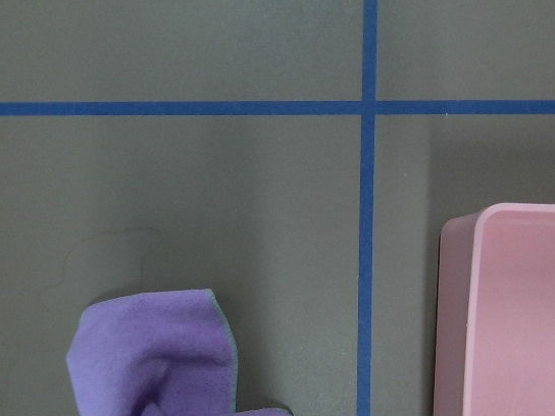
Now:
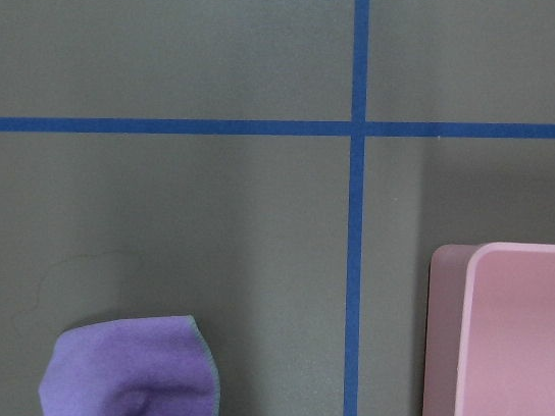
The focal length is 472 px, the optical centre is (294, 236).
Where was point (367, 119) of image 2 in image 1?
[377, 98]
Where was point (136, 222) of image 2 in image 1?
[156, 200]
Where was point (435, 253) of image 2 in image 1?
[444, 227]
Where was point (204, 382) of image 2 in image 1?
[223, 353]
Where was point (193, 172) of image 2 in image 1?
[210, 152]
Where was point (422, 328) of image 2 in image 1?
[433, 300]
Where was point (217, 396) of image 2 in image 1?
[235, 366]
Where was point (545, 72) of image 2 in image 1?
[549, 50]
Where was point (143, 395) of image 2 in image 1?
[165, 363]
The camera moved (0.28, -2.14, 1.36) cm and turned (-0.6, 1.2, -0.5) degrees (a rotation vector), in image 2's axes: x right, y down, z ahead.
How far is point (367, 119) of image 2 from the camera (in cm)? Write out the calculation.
In image 1: (377, 98)
Lens distortion: small
With the camera's turn undone = (377, 98) rotated by (0.6, -1.2, 0.5) degrees = (368, 94)
Shift in y = 94 - 119 = -25 px
Pixels from centre = 94 - 236 = -142 px
Depth = (focal length * move down - pixels from centre * move ahead) / shift = (472 * (-2.14) - (-142) * 1.36) / (-25) = (-1010.08 - (-193.12)) / (-25) = -816.96 / (-25) = 32.7 cm
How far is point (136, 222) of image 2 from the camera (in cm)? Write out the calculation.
In image 1: (156, 200)
Lens distortion: small
With the camera's turn undone = (156, 200) rotated by (0.6, -1.2, 0.5) degrees = (145, 194)
Shift in y = 194 - 222 = -28 px
Pixels from centre = 194 - 236 = -42 px
Depth = (focal length * move down - pixels from centre * move ahead) / shift = (472 * (-2.14) - (-42) * 1.36) / (-28) = (-1010.08 - (-57.12)) / (-28) = -952.96 / (-28) = 34.0 cm
